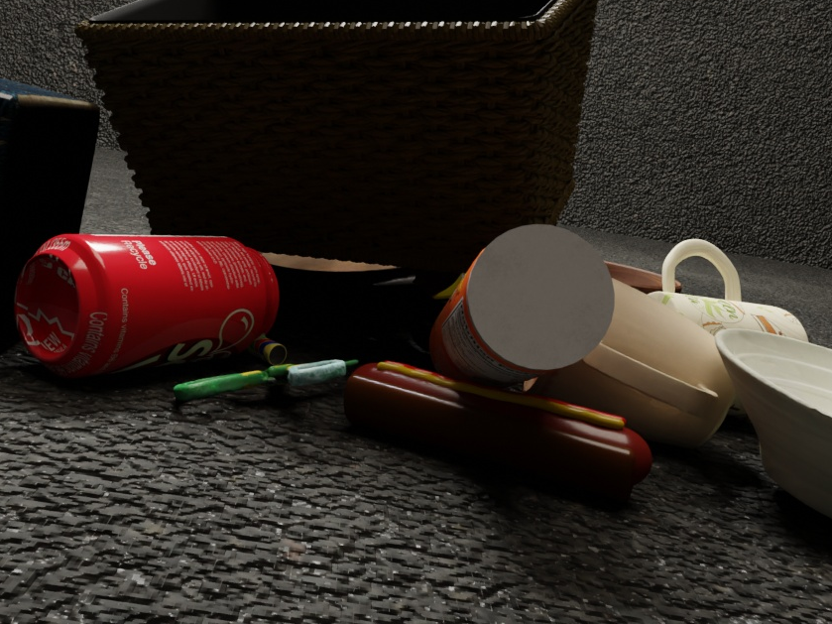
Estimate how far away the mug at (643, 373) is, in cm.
52.1
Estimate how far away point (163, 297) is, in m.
0.478
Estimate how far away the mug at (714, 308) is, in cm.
61.7
